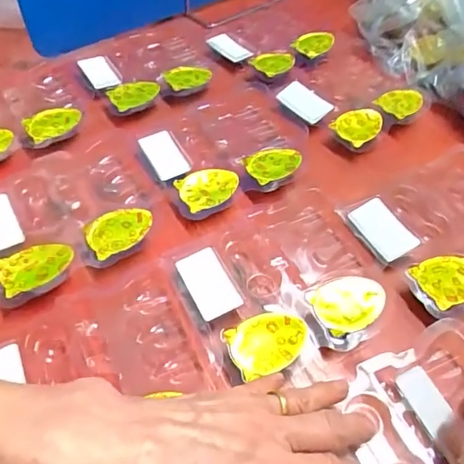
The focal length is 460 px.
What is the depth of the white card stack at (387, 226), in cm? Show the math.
Edges: (358, 206), (405, 255)
Real span ≈ 5.6 cm
Span in the image = √((405 − 358)² + (255 − 206)²) = 68 px
Depth = focal length × real span / span in the image = 460 × 5.6 / 68 = 37.9 cm
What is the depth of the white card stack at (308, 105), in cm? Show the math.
Edges: (284, 87), (324, 117)
Real span ≈ 5.1 cm
Span in the image = √((324 − 284)² + (117 − 87)²) = 50 px
Depth = focal length × real span / span in the image = 460 × 5.1 / 50 = 46.9 cm
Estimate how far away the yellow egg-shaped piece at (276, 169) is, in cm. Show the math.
Edges: (246, 172), (301, 154)
Real span ≈ 5.1 cm
Span in the image = √((301 − 246)² + (172 − 154)²) = 58 px
Depth = focal length × real span / span in the image = 460 × 5.1 / 58 = 40.4 cm
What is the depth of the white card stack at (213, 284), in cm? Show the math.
Edges: (193, 253), (226, 313)
Real span ≈ 5.0 cm
Span in the image = √((226 − 193)² + (313 − 253)²) = 68 px
Depth = focal length × real span / span in the image = 460 × 5.0 / 68 = 33.8 cm
